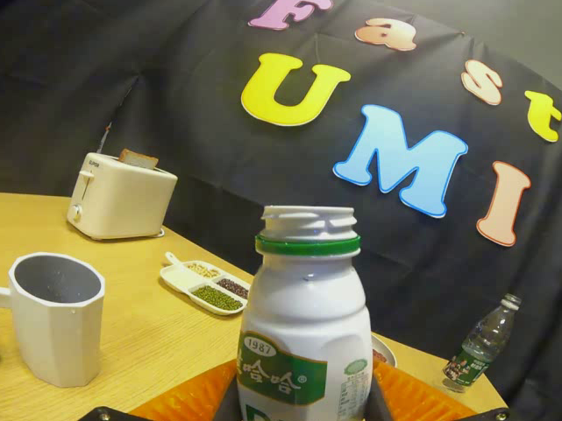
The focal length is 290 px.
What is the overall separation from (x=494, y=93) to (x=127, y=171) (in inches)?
41.43

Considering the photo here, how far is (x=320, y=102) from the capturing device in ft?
2.548

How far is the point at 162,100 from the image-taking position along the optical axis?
881mm

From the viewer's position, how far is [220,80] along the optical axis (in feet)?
2.776

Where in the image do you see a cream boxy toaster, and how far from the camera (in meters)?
(120, 196), 0.475 meters

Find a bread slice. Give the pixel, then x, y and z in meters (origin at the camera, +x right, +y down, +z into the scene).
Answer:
(139, 157), at (-0.307, -0.140, 0.569)

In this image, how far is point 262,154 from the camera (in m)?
0.792

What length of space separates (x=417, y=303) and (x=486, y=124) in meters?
0.653

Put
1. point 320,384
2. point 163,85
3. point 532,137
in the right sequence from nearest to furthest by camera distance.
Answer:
1. point 320,384
2. point 532,137
3. point 163,85

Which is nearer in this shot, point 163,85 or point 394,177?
point 394,177

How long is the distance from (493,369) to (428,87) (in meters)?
1.025

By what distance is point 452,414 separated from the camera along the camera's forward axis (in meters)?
0.063

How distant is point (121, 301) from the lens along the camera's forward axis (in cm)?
30.2

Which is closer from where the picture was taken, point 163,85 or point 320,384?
point 320,384

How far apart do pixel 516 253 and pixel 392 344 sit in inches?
20.17

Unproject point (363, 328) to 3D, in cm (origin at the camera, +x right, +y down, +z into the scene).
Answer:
(3.0, 4.8, 9.2)

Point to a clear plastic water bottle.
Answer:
(480,346)

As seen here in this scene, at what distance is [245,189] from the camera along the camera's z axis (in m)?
0.792

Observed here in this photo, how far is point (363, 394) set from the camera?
9.1 cm

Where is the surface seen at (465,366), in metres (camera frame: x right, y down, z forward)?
(0.259, 0.244, 0.285)
